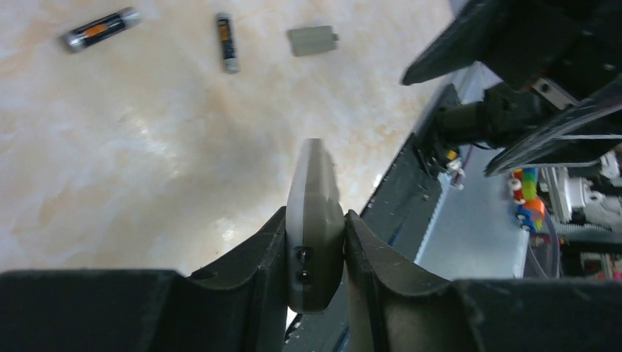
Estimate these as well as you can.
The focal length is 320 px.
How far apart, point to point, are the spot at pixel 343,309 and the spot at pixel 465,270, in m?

0.326 meters

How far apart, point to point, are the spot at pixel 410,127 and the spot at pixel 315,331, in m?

0.294 meters

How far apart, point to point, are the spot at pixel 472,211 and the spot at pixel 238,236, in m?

0.491 meters

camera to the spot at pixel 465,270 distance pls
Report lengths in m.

0.538 meters

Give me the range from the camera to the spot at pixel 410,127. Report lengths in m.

0.442 meters

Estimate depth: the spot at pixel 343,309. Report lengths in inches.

12.1 inches

